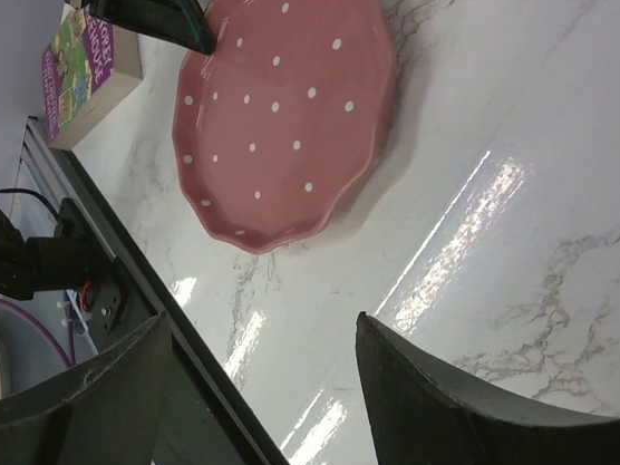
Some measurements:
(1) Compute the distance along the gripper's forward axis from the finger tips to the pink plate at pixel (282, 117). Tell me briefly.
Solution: Around 18.3 cm to go.
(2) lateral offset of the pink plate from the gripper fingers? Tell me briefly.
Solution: It comes to 1.2 cm right.
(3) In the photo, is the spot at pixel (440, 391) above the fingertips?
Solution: No.
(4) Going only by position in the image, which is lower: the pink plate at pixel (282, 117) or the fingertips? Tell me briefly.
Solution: The fingertips are lower in the image.
